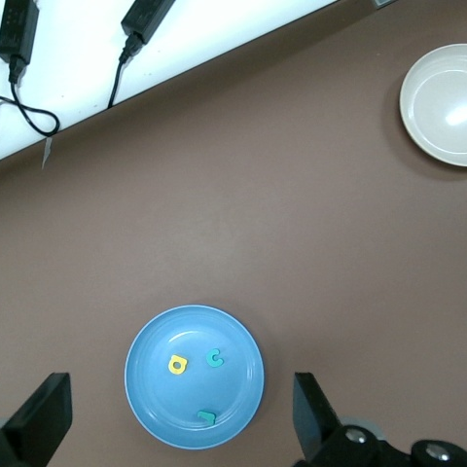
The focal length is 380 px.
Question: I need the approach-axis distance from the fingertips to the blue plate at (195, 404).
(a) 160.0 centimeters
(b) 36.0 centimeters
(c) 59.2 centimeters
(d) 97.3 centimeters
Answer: (b) 36.0 centimeters

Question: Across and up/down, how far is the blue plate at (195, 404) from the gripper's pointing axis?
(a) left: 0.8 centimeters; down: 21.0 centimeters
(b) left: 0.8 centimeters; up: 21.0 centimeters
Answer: (a) left: 0.8 centimeters; down: 21.0 centimeters

